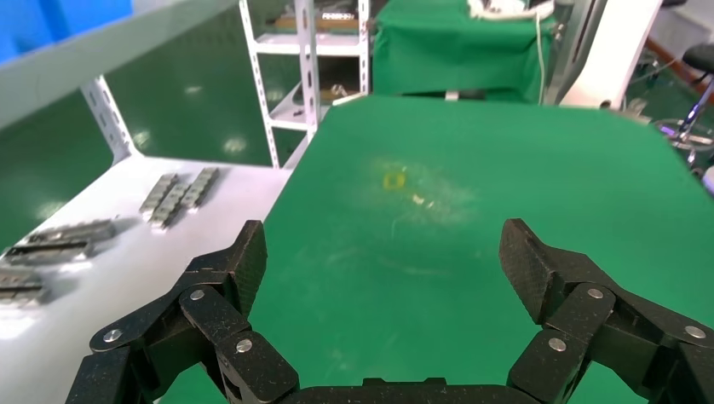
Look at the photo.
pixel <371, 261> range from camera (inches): 17
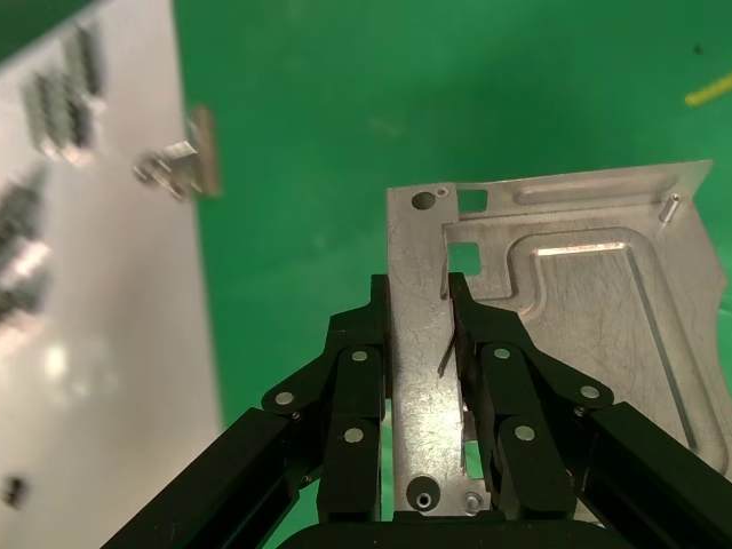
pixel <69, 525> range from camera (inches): 14
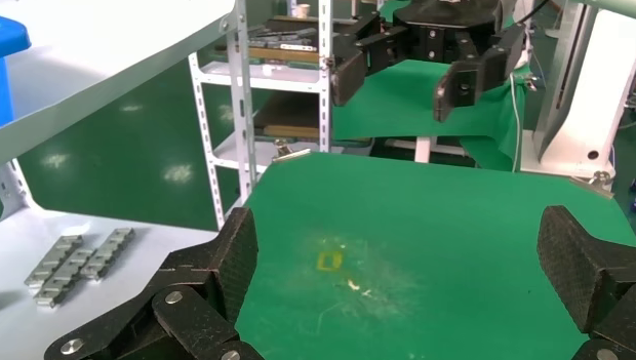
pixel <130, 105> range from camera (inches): 118
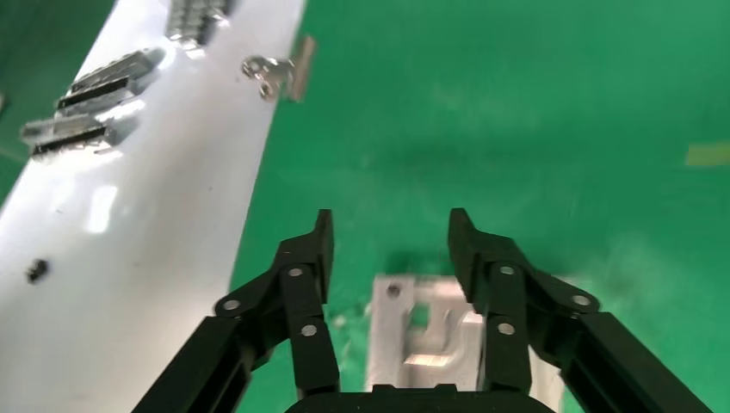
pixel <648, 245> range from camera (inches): 9
